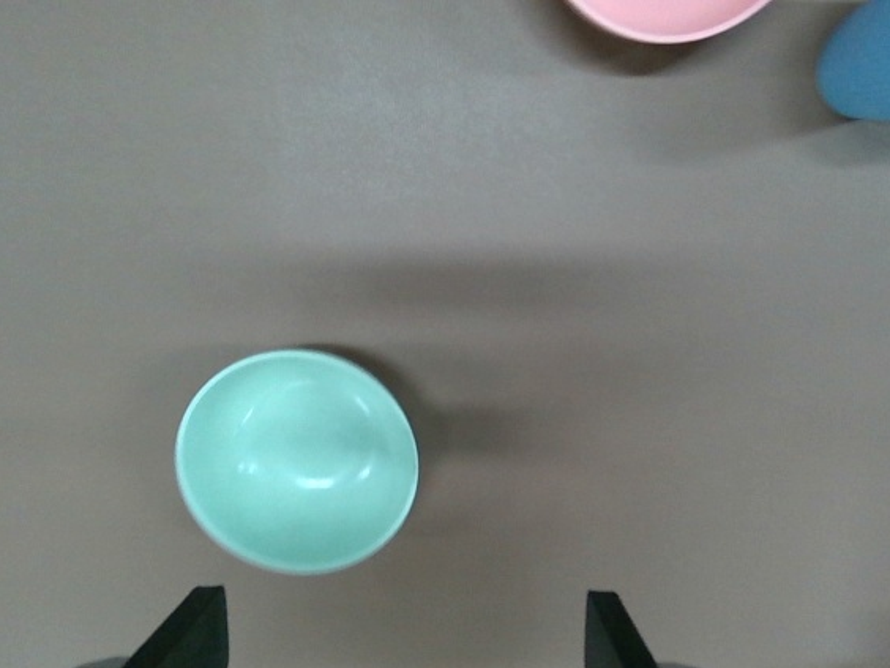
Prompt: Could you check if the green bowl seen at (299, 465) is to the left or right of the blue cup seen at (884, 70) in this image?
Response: left

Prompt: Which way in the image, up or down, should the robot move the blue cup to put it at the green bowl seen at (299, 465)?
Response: down

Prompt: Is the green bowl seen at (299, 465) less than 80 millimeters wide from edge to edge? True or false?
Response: false

